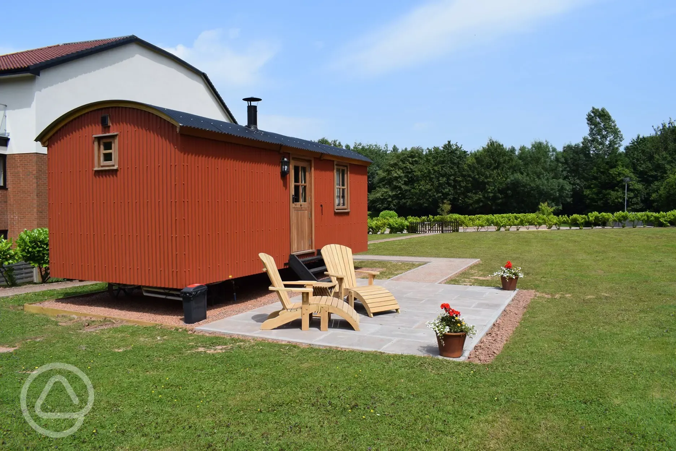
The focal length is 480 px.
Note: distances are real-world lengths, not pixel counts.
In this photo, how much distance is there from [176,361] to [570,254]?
15071 mm

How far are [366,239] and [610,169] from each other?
4177 centimetres

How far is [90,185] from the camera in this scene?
28.0ft

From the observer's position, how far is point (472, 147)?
183 feet

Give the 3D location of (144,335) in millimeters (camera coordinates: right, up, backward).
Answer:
(-2666, -1524, -6672)

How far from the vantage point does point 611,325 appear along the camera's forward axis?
22.6 feet

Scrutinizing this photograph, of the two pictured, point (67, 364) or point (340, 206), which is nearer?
point (67, 364)

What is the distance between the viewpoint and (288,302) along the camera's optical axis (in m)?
7.09

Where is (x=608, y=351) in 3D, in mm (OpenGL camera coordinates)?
(3140, -1456, -5605)

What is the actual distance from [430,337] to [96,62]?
16.5 meters

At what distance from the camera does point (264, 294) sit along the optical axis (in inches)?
400

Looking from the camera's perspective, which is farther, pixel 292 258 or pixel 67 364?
pixel 292 258

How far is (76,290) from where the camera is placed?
36.1 feet

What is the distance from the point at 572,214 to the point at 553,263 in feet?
135

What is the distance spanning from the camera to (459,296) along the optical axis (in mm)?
9391

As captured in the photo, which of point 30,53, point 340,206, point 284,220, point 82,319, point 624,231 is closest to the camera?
point 82,319

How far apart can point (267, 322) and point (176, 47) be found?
1927 centimetres

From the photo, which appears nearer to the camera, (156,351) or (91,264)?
(156,351)

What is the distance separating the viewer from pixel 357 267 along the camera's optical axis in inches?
579

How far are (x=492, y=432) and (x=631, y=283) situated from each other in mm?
8892

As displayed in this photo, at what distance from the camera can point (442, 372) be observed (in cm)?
495

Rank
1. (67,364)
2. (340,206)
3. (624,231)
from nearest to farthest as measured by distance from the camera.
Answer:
(67,364), (340,206), (624,231)

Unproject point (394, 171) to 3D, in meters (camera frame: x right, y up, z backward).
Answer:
(6.03, 5.76, -51.91)
